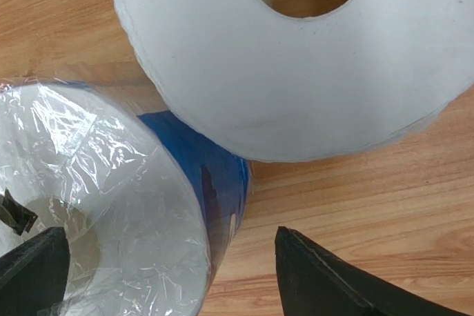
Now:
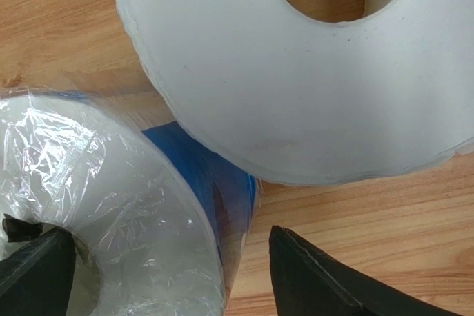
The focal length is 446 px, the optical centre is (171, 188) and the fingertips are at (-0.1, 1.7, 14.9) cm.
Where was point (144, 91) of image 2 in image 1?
[143, 84]
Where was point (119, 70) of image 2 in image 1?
[119, 63]
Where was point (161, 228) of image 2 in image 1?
[154, 207]
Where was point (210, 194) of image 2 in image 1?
[199, 175]
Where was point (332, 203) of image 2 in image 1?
[321, 190]
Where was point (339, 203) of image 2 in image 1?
[327, 190]
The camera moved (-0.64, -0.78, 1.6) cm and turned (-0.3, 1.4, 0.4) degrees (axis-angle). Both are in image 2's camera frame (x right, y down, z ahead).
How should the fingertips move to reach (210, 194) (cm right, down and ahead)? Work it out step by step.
In image 1: (199, 175)
Lens distortion: small
With the camera's turn undone = (199, 175) rotated by (0.3, -1.4, -0.4) degrees = (188, 173)
Parallax in x = 188 − 210 = -22 px
Pixels from centre = 188 − 171 = 17 px
Depth = (focal length × move right − pixels from centre × move ahead) / parallax = (446 × (-0.64) − 17 × 1.6) / (-22) = (-285.44 − 27.2) / (-22) = -312.64 / (-22) = 14.2 cm
Right of the camera = (x − centre x) × depth / focal length = (210 − 171) × 14.2 / 446 = 1.2 cm
Down from the camera = (y − centre y) × depth / focal length = (194 − 188) × 14.2 / 446 = 0.2 cm
Offset = (right, down, depth) − fingertips = (1.2, 0.2, 14.2) − (-0.1, 1.7, 14.9) = (1.3, -1.5, -0.7) cm
Would the fingertips close on that exact spot? maybe
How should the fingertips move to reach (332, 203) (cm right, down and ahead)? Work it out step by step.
In image 1: (321, 190)
Lens distortion: small
With the camera's turn undone = (321, 190) rotated by (0.3, -1.4, -0.4) degrees = (309, 187)
Parallax in x = 309 − 332 = -23 px
Pixels from centre = 309 − 171 = 138 px
Depth = (focal length × move right − pixels from centre × move ahead) / parallax = (446 × (-0.64) − 138 × 1.6) / (-23) = (-285.44 − 220.8) / (-23) = -506.24 / (-23) = 22.0 cm
Right of the camera = (x − centre x) × depth / focal length = (332 − 171) × 22.0 / 446 = 7.9 cm
Down from the camera = (y − centre y) × depth / focal length = (203 − 188) × 22.0 / 446 = 0.7 cm
Offset = (right, down, depth) − fingertips = (7.9, 0.7, 22.0) − (-0.1, 1.7, 14.9) = (8.0, -1.0, 7.1) cm
Would the fingertips close on that exact spot? no
